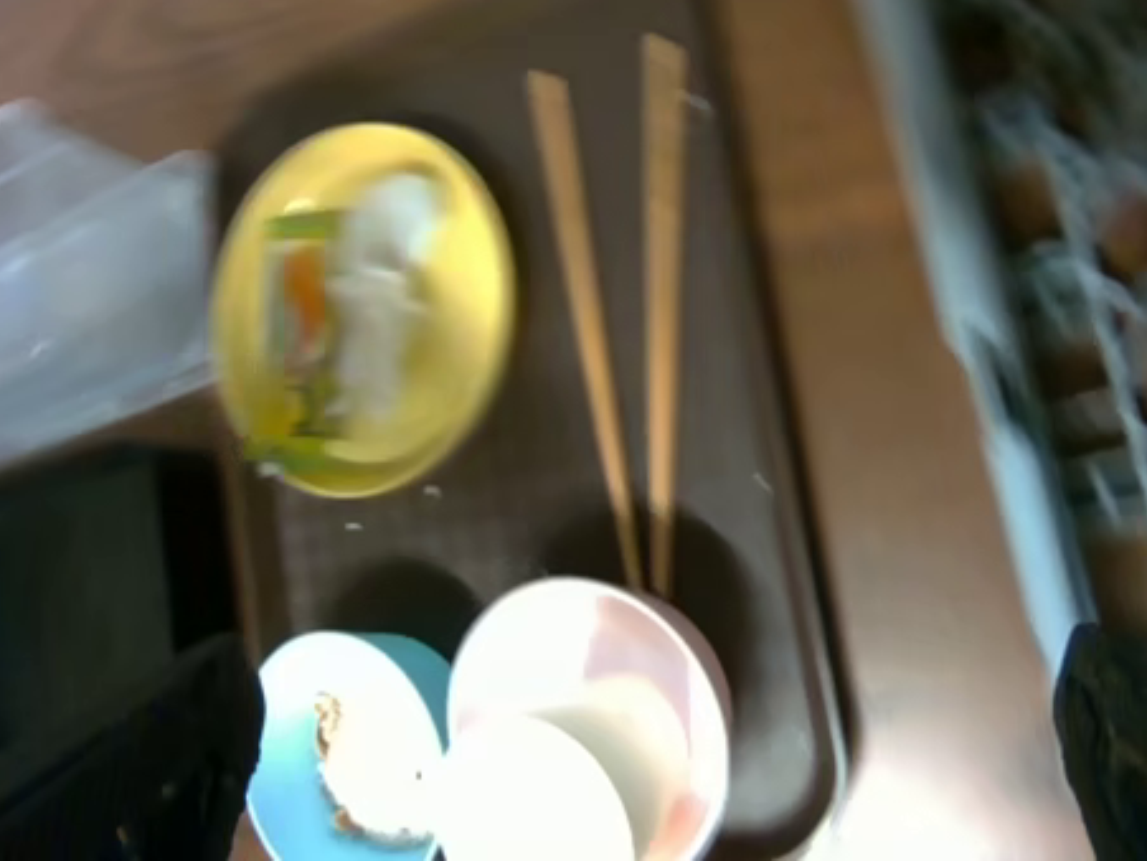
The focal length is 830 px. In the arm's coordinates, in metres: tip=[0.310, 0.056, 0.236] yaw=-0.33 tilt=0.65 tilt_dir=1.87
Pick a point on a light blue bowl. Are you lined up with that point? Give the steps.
Light blue bowl: at (326, 661)
Spot straight below the gripper: (903, 544)
Gap right in the picture ≈ -0.267 m
Gap up in the picture ≈ -0.067 m
Picture right, in the arm's axes = (cos(yaw), sin(yaw)) = (cos(-0.33), sin(-0.33)) = (0.946, -0.324)
Picture up, in the arm's axes = (-sin(yaw), cos(yaw)) = (0.324, 0.946)
Move = gap right × picture right + gap up × picture up = -0.267 × (0.946, -0.324) + (-0.067) × (0.324, 0.946) = (-0.274, 0.023) m
Goal = tip + move = (0.310, 0.056) + (-0.274, 0.023) = (0.036, 0.079) m
Distance to move = √((-0.274)² + 0.023²) = 0.275 m
Lined up (within 0.02 m)? 0.275 ≥ 0.02, so no
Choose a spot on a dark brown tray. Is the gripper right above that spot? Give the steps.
Dark brown tray: at (404, 557)
Spot straight below the gripper: (903, 544)
Gap right in the picture ≈ -0.237 m
Gap up in the picture ≈ -0.017 m
Picture right, in the arm's axes = (cos(yaw), sin(yaw)) = (cos(-0.33), sin(-0.33)) = (0.946, -0.324)
Picture up, in the arm's axes = (-sin(yaw), cos(yaw)) = (0.324, 0.946)
Move = gap right × picture right + gap up × picture up = -0.237 × (0.946, -0.324) + (-0.017) × (0.324, 0.946) = (-0.230, 0.061) m
Goal = tip + move = (0.310, 0.056) + (-0.230, 0.061) = (0.080, 0.117) m
Distance to move = √((-0.230)² + 0.061²) = 0.238 m
Lined up (within 0.02 m)? 0.238 ≥ 0.02, so no
